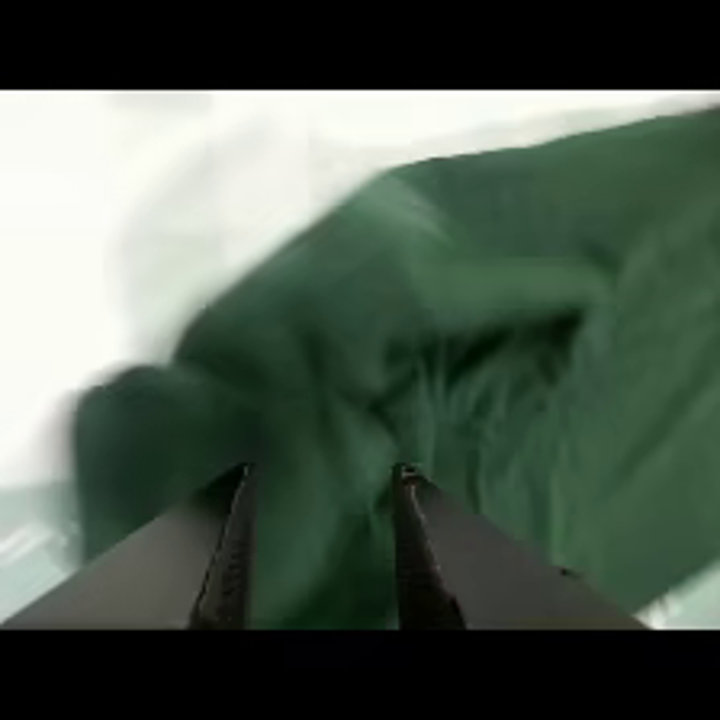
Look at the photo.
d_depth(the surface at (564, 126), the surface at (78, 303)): 13 cm
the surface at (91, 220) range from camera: 25 cm
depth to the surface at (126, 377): 26 cm
